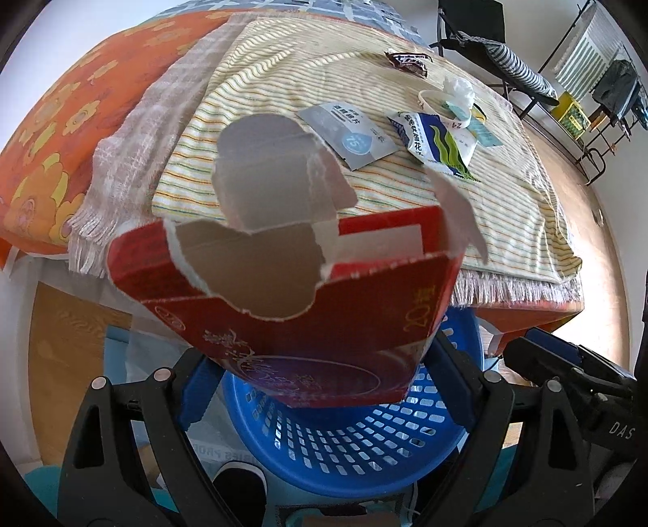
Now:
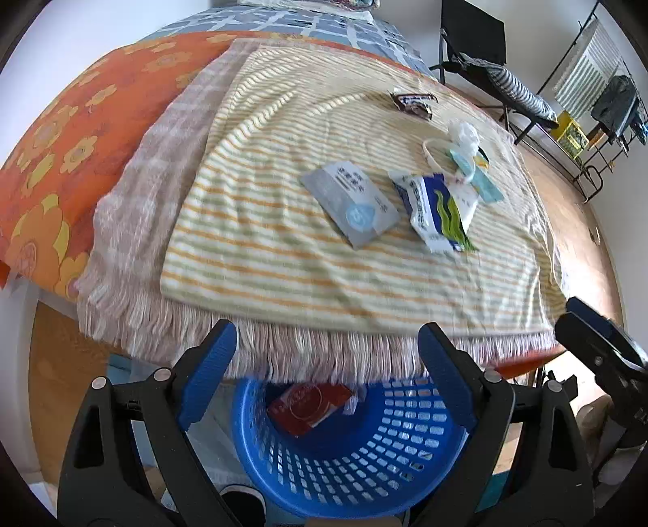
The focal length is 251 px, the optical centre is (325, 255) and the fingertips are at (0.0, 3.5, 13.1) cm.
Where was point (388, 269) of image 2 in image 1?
[387, 191]
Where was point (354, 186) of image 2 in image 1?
[350, 119]
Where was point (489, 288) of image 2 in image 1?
[494, 226]
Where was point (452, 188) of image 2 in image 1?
[449, 131]
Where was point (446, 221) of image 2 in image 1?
[444, 153]
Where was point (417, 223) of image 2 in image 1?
[414, 149]
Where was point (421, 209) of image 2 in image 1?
[418, 138]
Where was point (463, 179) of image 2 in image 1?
[459, 124]
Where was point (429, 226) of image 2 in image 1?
[427, 153]
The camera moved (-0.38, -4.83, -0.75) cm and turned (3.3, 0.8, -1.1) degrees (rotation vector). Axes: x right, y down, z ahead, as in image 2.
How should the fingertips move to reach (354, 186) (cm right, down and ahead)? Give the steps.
In image 1: (350, 119)
Lens distortion: too large to triangulate
Estimated depth ≈ 21.3 cm
Right of the camera ≈ 2.6 cm
Down from the camera ≈ -6.1 cm
Offset = (right, down, depth) - fingertips = (2.6, -6.1, 21.3) - (0.0, 3.5, 13.1) = (2.6, -9.6, 8.2) cm
Between the fingers? no
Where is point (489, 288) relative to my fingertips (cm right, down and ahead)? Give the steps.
In image 1: (494, 226)
Lens distortion: too large to triangulate
Estimated depth ≈ 21.5 cm
Right of the camera ≈ 16.8 cm
Down from the camera ≈ 3.4 cm
Offset = (right, down, depth) - fingertips = (16.8, 3.4, 21.5) - (0.0, 3.5, 13.1) = (16.8, -0.1, 8.4) cm
Between the fingers? no
